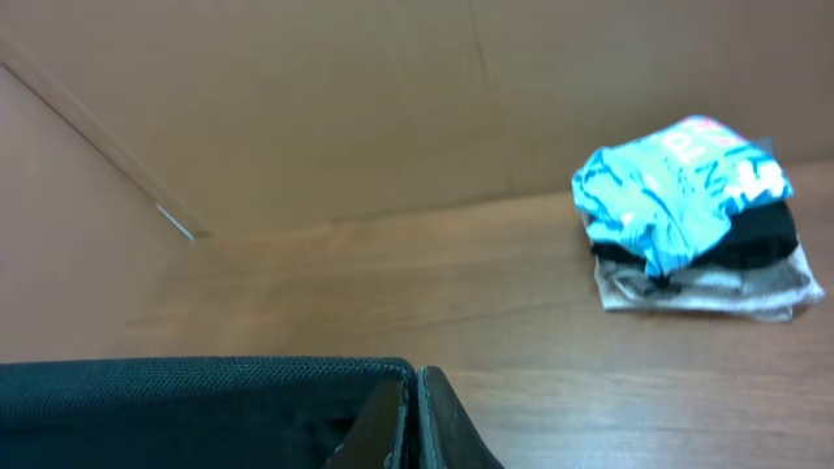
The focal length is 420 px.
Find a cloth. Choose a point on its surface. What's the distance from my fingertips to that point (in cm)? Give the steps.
Where the fingertips would meet: pixel (412, 388), depth: about 9.5 cm
Cloth: pixel (665, 186), depth: about 57.0 cm
Ahead = object depth - fingertip depth = 57.0 - 9.5 = 47.5 cm
Right of the fingertips: about 34.2 cm
Down from the fingertips: about -9.7 cm
Total distance = sqrt(ahead^2 + right^2 + down^2) = sqrt(47.5^2 + 34.2^2 + (-9.7)^2) = 59.3 cm
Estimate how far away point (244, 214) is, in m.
1.065
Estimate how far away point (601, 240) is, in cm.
61.2
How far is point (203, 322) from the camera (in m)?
0.938
